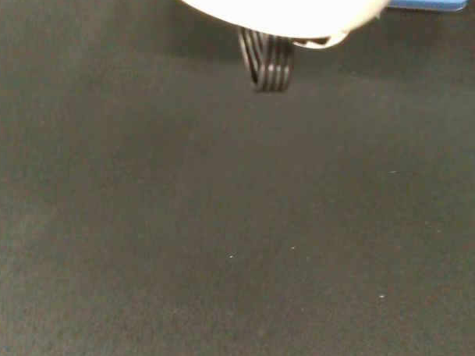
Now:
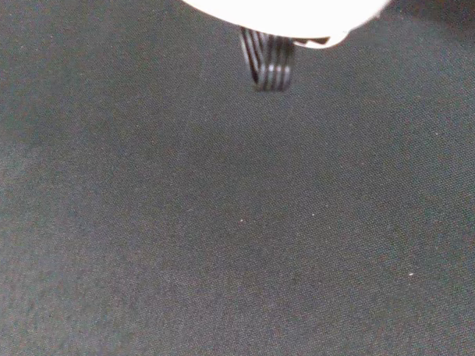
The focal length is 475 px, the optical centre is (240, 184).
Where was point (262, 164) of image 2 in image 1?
[247, 206]
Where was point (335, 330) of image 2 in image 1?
[319, 351]
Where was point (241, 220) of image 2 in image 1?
[231, 256]
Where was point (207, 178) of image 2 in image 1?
[200, 222]
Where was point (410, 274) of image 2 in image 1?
[381, 296]
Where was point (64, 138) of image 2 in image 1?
[78, 195]
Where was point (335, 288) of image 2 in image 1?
[316, 313]
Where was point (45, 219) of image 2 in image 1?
[62, 267]
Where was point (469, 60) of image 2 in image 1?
[416, 108]
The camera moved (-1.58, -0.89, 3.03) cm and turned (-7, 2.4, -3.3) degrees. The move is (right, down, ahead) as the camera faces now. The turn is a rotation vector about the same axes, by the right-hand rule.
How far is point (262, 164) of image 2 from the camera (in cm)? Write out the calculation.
In image 1: (247, 206)
Lens distortion: small
With the camera's turn undone = (247, 206) rotated by (7, -2.4, 3.3) degrees = (227, 148)
Parallax in x = 227 - 262 = -35 px
Pixels from centre = 227 - 240 = -13 px
Depth = (focal length × move right - pixels from centre × move ahead) / parallax = (475 × (-1.58) - (-13) × 3.03) / (-35) = (-750.5 - (-39.39)) / (-35) = -711.11 / (-35) = 20.3 cm
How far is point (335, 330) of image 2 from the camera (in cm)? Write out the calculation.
In image 1: (319, 351)
Lens distortion: small
With the camera's turn undone = (319, 351) rotated by (7, -2.4, 3.3) degrees = (289, 291)
Parallax in x = 289 - 335 = -46 px
Pixels from centre = 289 - 240 = 49 px
Depth = (focal length × move right - pixels from centre × move ahead) / parallax = (475 × (-1.58) - 49 × 3.03) / (-46) = (-750.5 - 148.47) / (-46) = -898.97 / (-46) = 19.5 cm
